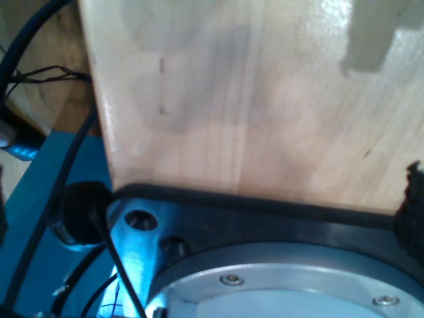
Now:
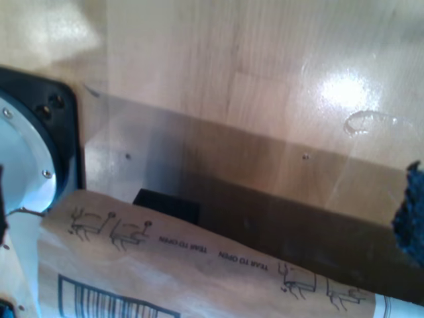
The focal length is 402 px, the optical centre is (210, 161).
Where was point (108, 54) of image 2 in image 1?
out of view
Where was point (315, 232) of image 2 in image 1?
out of view
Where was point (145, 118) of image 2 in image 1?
out of view
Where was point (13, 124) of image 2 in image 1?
[394, 317]
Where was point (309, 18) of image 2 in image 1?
out of view
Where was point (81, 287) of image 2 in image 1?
out of view
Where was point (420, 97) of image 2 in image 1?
out of view
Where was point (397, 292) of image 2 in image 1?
out of view
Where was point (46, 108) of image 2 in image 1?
out of view
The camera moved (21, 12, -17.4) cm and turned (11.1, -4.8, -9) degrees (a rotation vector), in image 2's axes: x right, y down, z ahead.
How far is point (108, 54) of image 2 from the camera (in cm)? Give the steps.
Match in image 1: out of view, so can't triangulate
Estimated depth ≈ 27.0 cm
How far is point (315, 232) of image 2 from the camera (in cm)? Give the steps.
Match in image 1: out of view, so can't triangulate
Estimated depth ≈ 29.7 cm
